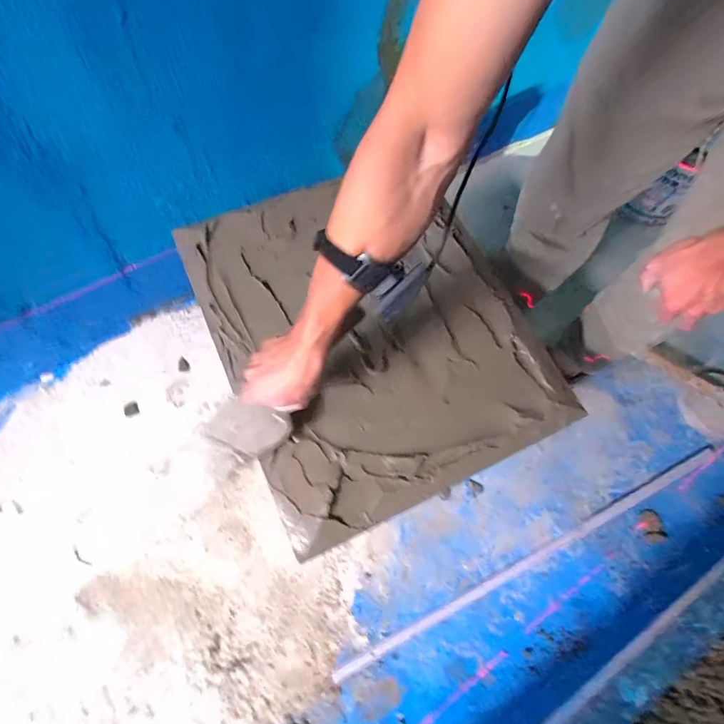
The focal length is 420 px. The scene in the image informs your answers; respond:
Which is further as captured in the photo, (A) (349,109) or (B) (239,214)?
(A) (349,109)

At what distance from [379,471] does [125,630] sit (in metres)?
0.673

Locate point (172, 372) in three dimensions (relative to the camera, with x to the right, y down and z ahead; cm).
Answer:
(-46.5, 2.5, 101.2)

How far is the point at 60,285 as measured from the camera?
32.66 inches

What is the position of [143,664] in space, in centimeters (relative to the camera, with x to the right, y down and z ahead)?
(-43.5, 60.0, 83.6)

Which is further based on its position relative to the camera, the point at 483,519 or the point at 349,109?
the point at 483,519

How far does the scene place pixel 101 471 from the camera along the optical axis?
947mm

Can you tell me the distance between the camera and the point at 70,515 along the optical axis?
2.997 feet

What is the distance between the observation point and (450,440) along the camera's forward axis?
647 mm

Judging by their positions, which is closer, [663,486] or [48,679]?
[48,679]

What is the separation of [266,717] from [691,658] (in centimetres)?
76.4

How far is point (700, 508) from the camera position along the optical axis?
1023mm

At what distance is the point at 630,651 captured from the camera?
2.324 ft

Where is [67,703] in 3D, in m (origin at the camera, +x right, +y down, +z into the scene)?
(-0.564, 0.651, 0.804)

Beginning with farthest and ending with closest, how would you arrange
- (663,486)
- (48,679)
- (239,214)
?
(663,486)
(48,679)
(239,214)

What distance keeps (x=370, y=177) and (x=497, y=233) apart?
1088 millimetres

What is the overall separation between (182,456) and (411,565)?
580 millimetres

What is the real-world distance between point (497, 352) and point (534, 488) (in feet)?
1.463

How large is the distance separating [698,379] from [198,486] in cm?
121.8

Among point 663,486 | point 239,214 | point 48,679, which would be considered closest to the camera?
point 239,214

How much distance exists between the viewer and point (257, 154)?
0.826m

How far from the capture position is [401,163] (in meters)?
0.343

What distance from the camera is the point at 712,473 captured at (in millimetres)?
1061
